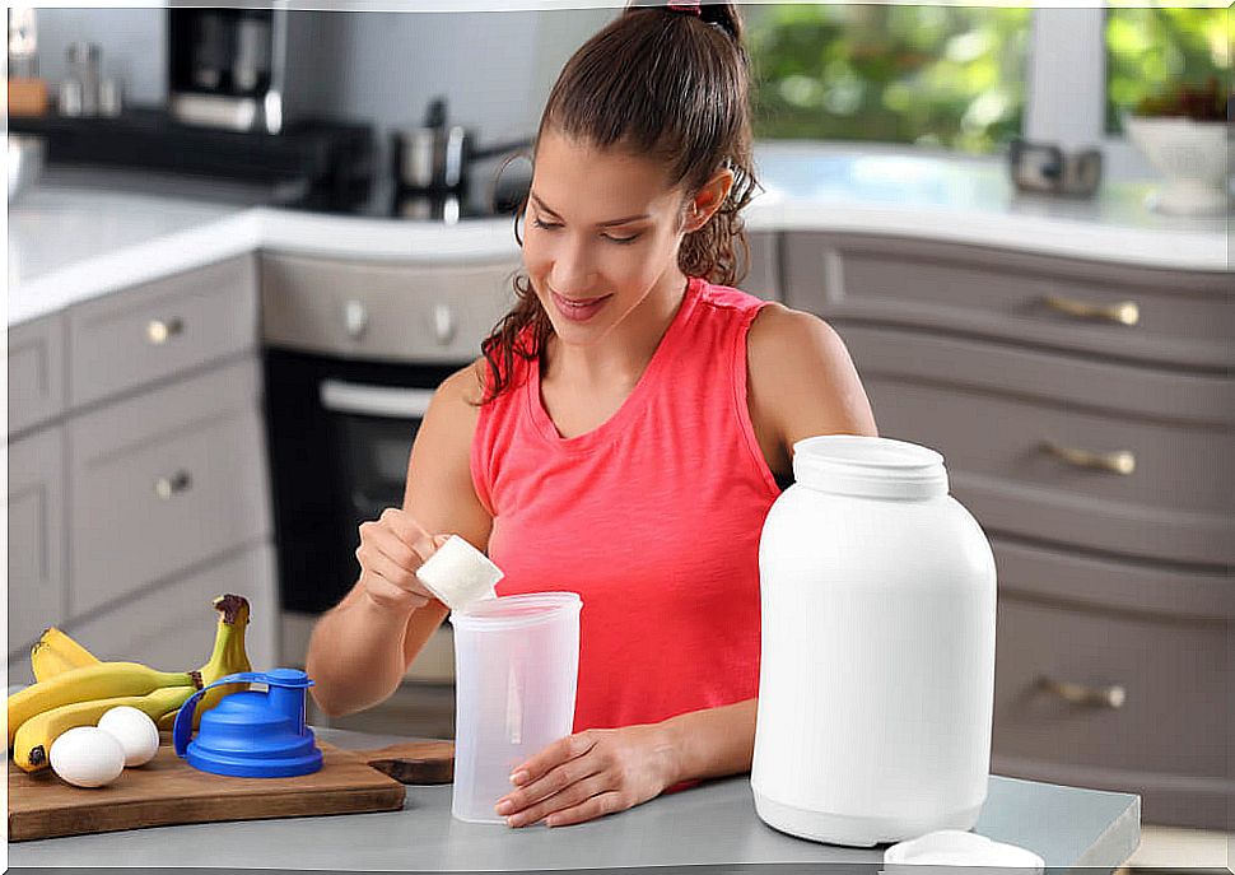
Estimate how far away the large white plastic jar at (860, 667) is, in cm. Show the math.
Opposite edges: (880, 436), (865, 849)
Real size ~ 29.3 cm
Apparent size = sqrt((880 - 865)**2 + (849 - 436)**2) = 413 px
Focal length ~ 3300 px
Distance from the camera = focal length * real size / apparent size = 3300 * 29.3 / 413 = 234.1 cm
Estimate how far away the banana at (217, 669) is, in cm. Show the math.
Opposite edges: (233, 594), (195, 729)
Real size ~ 10.9 cm
Apparent size = sqrt((233 - 195)**2 + (729 - 594)**2) = 140 px
Distance from the camera = focal length * real size / apparent size = 3300 * 10.9 / 140 = 256.9 cm
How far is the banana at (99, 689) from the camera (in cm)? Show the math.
Opposite edges: (7, 733), (197, 672)
Real size ~ 15.6 cm
Apparent size = sqrt((197 - 7)**2 + (733 - 672)**2) = 200 px
Distance from the camera = focal length * real size / apparent size = 3300 * 15.6 / 200 = 257.4 cm
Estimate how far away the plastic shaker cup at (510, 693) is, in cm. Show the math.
Opposite edges: (501, 597), (498, 823)
Real size ~ 16.8 cm
Apparent size = sqrt((501 - 498)**2 + (823 - 597)**2) = 226 px
Distance from the camera = focal length * real size / apparent size = 3300 * 16.8 / 226 = 245.3 cm
